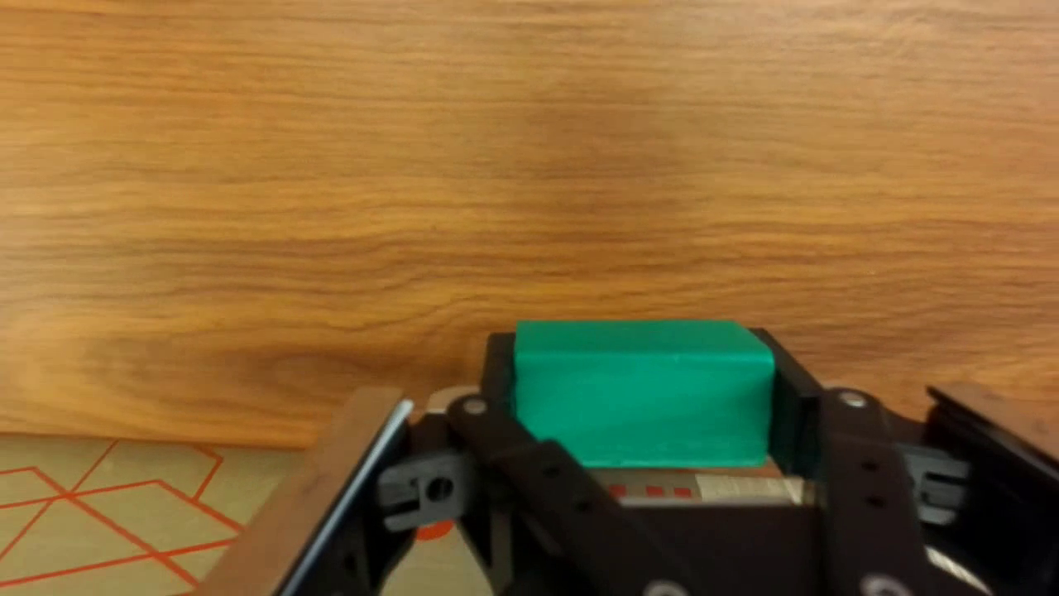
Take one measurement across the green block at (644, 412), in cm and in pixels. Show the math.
Physical size ≈ 4.0 cm
Edges: (644, 320), (644, 468)
Size in pixels = 468 − 320 = 148 px
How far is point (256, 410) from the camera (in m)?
0.231
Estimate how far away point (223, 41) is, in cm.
19.6
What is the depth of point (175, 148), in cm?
20.6
